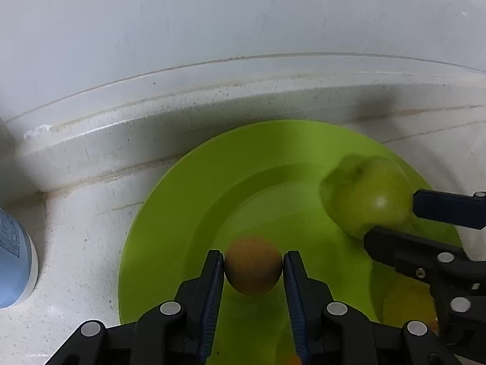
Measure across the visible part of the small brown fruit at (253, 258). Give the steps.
True span ~ 2.5 cm
Edges: (253, 236), (253, 295)
Span in the image = 295 - 236 = 59 px
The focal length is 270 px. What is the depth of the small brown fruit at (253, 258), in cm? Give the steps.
Distance from the camera = focal length * true span / span in the image = 270 * 2.5 / 59 = 11.4 cm
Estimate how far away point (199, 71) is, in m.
0.148
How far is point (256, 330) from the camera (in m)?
0.128
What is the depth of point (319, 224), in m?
0.164
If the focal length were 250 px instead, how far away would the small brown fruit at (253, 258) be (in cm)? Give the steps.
Distance from the camera = focal length * true span / span in the image = 250 * 2.5 / 59 = 10.6 cm
